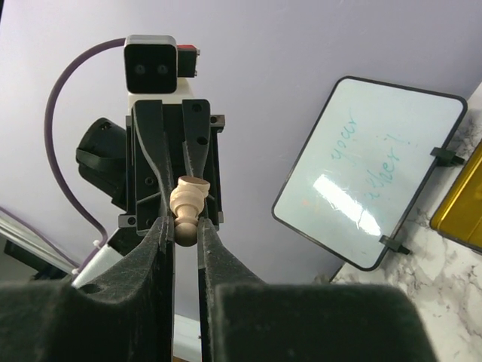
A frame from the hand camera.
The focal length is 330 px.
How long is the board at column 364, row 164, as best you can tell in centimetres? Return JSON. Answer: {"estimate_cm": 29.6}
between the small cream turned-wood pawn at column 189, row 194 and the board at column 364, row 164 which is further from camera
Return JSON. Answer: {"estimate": "board"}
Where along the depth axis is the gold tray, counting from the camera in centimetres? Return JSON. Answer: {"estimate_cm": 37.8}
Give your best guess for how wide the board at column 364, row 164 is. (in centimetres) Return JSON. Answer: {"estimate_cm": 20.3}
